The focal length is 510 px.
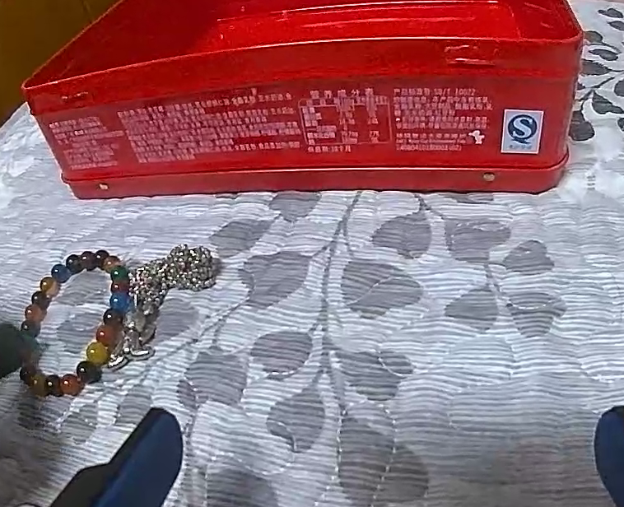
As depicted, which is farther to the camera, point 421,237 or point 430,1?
point 430,1

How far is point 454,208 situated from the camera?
19.4cm

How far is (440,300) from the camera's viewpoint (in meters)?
0.165

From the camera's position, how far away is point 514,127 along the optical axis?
172 millimetres

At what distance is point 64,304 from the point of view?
198 millimetres

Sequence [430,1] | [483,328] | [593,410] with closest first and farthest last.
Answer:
[593,410]
[483,328]
[430,1]

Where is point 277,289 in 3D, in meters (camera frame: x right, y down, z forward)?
(-0.013, 0.013, 0.182)

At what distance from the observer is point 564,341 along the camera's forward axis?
144mm

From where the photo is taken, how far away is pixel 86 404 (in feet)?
0.534

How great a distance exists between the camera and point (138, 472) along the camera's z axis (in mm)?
91

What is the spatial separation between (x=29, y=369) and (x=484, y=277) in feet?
0.578

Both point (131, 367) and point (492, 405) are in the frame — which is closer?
point (492, 405)

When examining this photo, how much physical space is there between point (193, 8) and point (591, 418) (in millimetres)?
378

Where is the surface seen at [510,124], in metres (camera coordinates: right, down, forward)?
(0.071, -0.048, 0.171)

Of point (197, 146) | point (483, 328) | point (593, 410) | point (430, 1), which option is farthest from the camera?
point (430, 1)

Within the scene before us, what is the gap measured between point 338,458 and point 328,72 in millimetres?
127

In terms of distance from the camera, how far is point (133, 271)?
20.0 cm

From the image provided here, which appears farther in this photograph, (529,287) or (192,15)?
(192,15)

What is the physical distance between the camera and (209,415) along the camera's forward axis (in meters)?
0.152

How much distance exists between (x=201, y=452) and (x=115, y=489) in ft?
0.214

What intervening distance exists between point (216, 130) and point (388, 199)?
3.00 inches

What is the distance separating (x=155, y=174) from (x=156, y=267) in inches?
1.97

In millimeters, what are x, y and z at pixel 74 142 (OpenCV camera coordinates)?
(-115, -53, 219)
